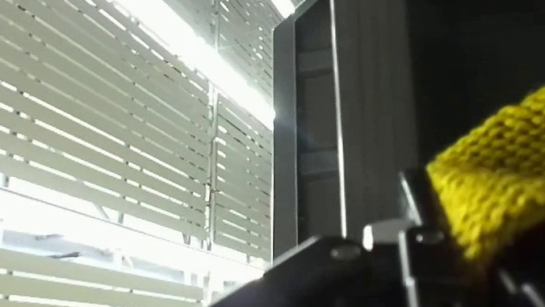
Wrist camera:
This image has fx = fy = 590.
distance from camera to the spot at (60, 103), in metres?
3.990 m
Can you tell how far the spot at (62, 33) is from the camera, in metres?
4.077 m
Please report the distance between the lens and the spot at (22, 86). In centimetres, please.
374.5 cm
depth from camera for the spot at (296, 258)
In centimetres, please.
11.7 cm
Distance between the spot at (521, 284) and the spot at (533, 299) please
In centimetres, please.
0.6 cm
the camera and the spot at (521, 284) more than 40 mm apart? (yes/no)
Yes
